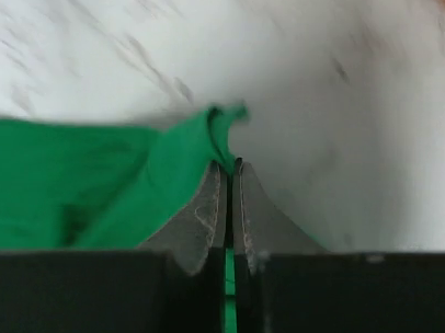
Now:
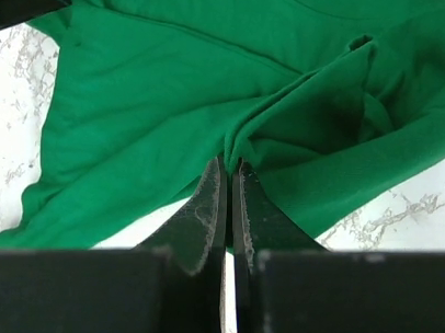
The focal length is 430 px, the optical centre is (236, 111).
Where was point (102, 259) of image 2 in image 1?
on the gripper
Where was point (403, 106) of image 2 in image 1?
hidden
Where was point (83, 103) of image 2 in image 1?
hidden
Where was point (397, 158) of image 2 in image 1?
out of view
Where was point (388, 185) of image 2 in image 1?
out of view
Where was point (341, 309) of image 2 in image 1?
on the gripper
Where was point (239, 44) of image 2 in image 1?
hidden
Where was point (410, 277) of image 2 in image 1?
on the gripper
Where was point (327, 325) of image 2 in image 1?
on the gripper
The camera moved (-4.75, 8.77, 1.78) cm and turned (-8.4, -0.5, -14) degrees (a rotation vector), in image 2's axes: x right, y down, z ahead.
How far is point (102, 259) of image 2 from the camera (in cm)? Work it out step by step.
Match in image 1: it moves with the camera, so can't triangulate
Depth by eye ≈ 3.4 cm
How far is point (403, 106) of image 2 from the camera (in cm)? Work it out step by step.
Match in image 1: hidden, so can't triangulate
Depth by eye ≈ 26.9 cm
